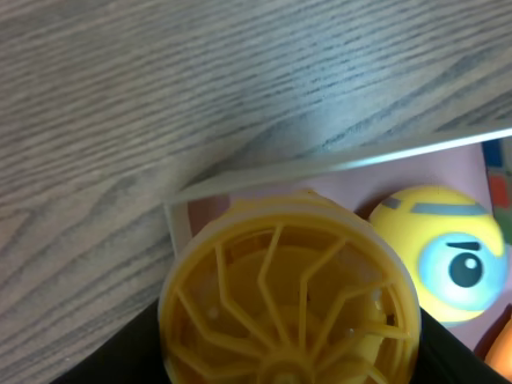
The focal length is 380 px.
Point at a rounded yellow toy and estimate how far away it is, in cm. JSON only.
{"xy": [434, 226], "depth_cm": 14.7}
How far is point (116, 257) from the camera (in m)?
0.191
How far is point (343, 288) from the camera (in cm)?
6.9
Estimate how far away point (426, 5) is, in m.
0.183
